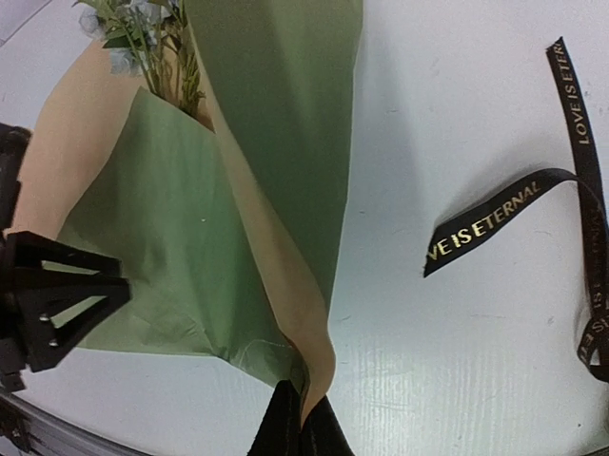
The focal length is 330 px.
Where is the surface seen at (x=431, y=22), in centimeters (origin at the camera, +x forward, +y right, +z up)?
(21.7, 11.0, 16.9)

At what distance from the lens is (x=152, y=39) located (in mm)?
254

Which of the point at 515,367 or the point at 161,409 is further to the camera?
the point at 161,409

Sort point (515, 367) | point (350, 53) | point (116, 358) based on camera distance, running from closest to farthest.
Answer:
point (515, 367), point (350, 53), point (116, 358)

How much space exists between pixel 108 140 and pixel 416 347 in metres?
0.33

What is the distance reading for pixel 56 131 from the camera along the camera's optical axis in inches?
12.70

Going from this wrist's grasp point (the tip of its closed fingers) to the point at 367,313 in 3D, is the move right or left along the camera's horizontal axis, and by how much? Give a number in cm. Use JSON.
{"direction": "right", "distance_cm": 4.6}

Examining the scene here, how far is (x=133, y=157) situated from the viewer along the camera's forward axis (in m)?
0.27

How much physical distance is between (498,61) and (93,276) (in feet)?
1.09

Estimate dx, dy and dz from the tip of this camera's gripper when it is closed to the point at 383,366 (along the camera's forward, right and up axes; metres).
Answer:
(0.115, 0.057, -0.045)

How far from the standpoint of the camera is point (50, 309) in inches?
6.29

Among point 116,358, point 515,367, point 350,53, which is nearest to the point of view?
point 515,367

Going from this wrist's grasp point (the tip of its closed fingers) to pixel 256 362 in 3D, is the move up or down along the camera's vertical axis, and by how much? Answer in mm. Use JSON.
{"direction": "down", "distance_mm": 49}

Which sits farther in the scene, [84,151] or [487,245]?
[84,151]

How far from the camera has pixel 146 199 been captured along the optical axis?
261 millimetres

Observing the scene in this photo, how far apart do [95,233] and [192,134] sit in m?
0.14

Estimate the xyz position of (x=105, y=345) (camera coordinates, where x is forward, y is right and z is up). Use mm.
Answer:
(271, -189, -115)

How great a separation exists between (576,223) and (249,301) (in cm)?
24.9

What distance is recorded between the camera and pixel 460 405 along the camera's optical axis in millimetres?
191

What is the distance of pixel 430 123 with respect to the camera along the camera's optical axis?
213 mm

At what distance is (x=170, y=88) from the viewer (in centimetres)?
25.9

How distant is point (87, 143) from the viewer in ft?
0.98

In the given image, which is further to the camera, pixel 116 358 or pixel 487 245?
pixel 116 358

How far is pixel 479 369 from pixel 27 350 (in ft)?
0.97

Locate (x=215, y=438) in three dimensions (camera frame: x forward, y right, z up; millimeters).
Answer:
(238, -71, -182)

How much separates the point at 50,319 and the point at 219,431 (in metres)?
0.17

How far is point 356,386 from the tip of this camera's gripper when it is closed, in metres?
0.14
